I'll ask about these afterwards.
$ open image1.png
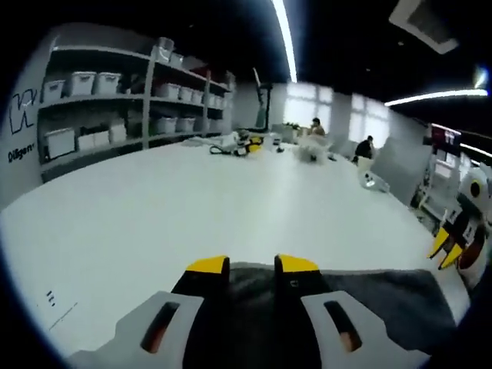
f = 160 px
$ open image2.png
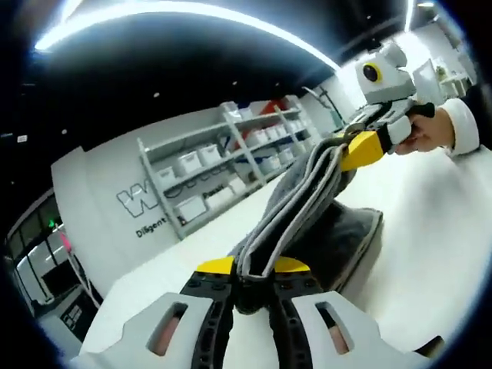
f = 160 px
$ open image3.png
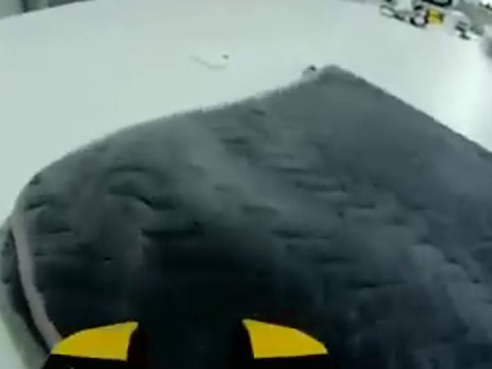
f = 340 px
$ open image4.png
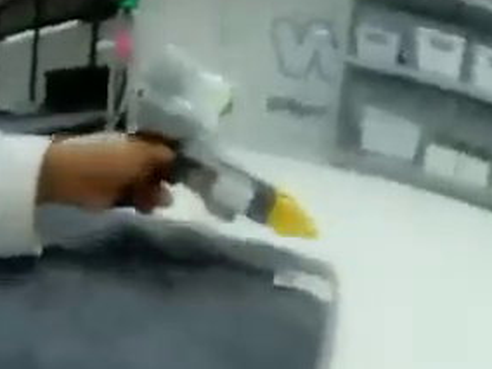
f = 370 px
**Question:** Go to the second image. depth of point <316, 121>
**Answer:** 5.190 metres.

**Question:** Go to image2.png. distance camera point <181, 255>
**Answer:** The depth is 0.541 metres.

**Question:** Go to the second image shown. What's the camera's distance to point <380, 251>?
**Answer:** Close to 0.127 metres.

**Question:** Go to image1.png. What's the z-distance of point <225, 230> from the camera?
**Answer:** Its depth is about 0.228 metres.

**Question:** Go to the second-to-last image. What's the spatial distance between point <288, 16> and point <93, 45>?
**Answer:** approx 0.454 metres

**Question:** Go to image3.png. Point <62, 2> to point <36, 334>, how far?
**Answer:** ~2.545 metres

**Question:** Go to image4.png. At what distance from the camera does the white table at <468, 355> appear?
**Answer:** Roughly 0.234 metres.

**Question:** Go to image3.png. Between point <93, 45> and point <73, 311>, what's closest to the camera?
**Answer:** Point <73, 311> is in front.

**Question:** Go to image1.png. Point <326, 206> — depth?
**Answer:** Point <326, 206> sits about 0.327 metres away.

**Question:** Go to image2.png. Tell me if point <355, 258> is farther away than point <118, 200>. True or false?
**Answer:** False.

